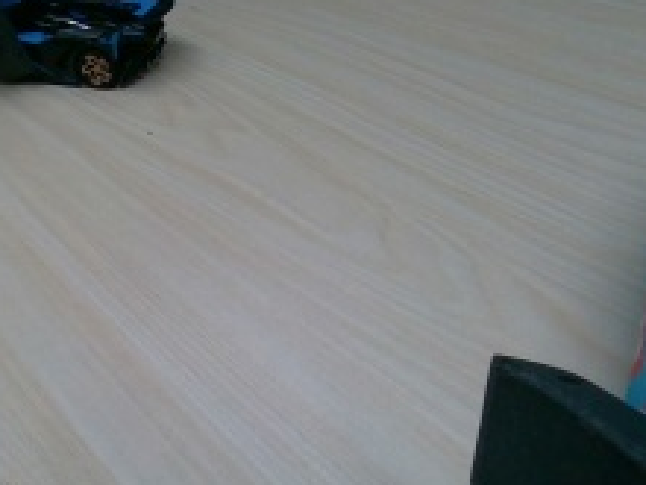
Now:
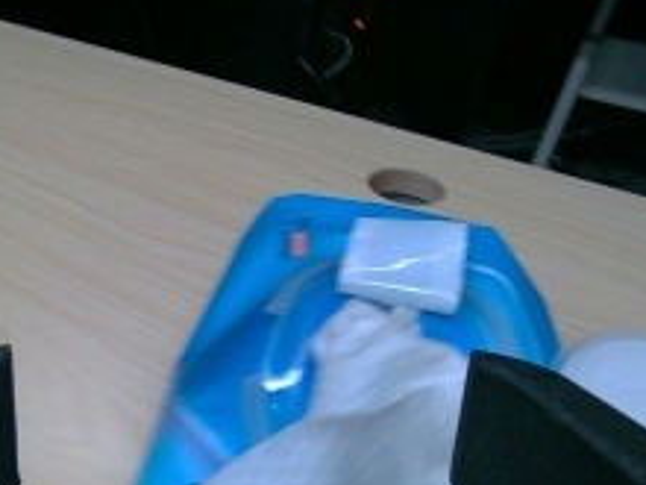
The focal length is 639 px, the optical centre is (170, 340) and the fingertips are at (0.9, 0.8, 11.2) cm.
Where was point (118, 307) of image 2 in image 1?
[503, 181]
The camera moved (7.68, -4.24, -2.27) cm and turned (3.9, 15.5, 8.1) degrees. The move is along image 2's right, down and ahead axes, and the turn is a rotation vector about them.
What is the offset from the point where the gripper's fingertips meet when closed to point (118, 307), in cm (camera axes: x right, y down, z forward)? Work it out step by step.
Same point in image 1: (503, 181)
Lens distortion: small
Without the rotation = (503, 181) rotated by (-3.9, -15.5, -8.1) degrees = (284, 210)
Parallax in x = 284 - 118 = 166 px
Pixels from centre = 284 - 170 = 114 px
Depth = (focal length · move right - pixels from centre · move ahead) / parallax = (639 · 7.68 - 114 · (-2.27)) / 166 = (4907.52 - (-258.78)) / 166 = 5166.3 / 166 = 31.1 cm
Right of the camera = (x - centre x) · depth / focal length = (118 - 170) · 31.1 / 639 = -2.5 cm
Down from the camera = (y - centre y) · depth / focal length = (307 - 340) · 31.1 / 639 = -1.6 cm
From the fingertips = (right, down, depth) - fingertips = (-2.5, -1.6, 31.1) - (0.9, 0.8, 11.2) = (-3.4, -2.4, 19.9) cm
Would closing now pinch that exact spot? no
